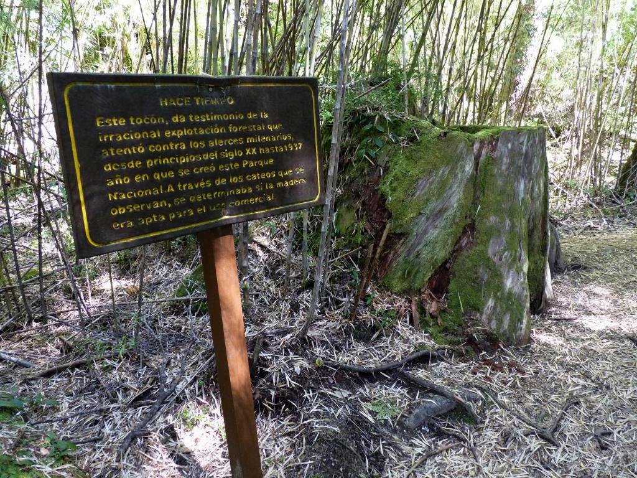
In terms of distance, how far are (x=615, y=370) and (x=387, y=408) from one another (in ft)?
4.41

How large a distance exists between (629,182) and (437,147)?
13.4ft

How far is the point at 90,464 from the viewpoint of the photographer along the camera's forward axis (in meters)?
1.60

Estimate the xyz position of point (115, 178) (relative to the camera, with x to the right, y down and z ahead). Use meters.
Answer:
(-0.50, -0.15, 1.03)

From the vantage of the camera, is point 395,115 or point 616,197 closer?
point 395,115

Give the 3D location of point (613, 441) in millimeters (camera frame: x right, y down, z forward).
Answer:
(1301, 895, 1856)

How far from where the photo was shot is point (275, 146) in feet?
4.42

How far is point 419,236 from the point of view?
97.2 inches

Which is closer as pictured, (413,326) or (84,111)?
(84,111)

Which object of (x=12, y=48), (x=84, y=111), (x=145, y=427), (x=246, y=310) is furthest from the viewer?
(x=12, y=48)

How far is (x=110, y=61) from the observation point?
398 centimetres

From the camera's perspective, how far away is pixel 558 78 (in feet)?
24.7

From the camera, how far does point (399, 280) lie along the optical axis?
8.07 feet

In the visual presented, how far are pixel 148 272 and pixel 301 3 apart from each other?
1.89m

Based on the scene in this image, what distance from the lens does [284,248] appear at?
2.68m

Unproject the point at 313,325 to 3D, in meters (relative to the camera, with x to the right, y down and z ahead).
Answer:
(-0.03, 0.46, 2.27)

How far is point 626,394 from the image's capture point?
2102mm

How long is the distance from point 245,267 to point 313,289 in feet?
1.30

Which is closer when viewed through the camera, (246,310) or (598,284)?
(246,310)

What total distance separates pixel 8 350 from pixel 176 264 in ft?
3.30

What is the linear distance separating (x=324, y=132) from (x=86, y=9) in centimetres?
279

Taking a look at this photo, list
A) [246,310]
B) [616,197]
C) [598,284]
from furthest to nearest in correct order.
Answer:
[616,197], [598,284], [246,310]

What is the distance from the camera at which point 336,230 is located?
8.61ft
